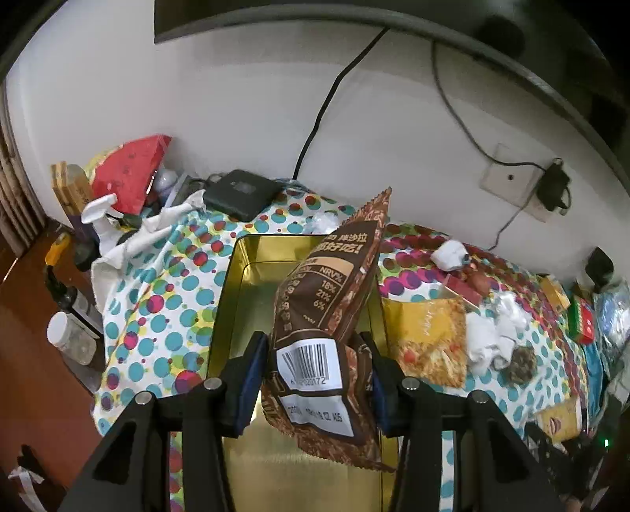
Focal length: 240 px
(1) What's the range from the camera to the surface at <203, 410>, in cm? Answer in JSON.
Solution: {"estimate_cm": 6.1}
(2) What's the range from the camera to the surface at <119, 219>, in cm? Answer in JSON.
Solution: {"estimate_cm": 38.1}
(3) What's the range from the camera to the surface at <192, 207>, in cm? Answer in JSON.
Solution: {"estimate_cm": 36.1}
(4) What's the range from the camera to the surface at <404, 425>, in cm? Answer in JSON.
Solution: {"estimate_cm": 6.2}
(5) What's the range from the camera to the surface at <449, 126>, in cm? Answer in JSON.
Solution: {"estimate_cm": 26.2}
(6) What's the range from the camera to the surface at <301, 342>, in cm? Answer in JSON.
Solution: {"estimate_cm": 9.2}
